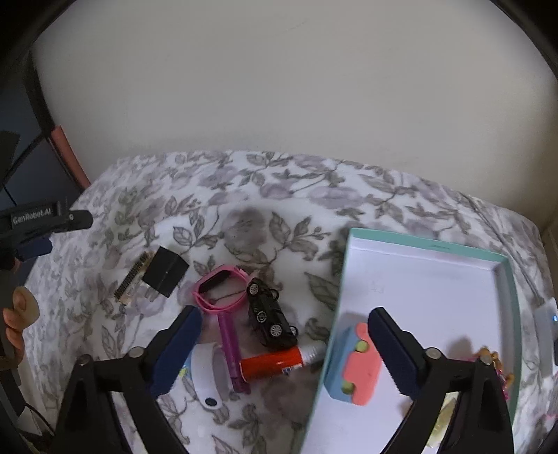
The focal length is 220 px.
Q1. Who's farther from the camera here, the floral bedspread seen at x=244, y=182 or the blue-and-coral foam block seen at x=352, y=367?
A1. floral bedspread

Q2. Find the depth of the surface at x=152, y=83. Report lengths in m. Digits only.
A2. 0.337

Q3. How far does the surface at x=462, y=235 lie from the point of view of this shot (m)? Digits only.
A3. 0.217

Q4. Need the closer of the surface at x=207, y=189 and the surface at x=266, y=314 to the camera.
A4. surface at x=266, y=314

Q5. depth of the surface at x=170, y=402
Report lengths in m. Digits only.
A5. 0.152

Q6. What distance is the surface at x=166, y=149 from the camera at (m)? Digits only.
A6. 0.490

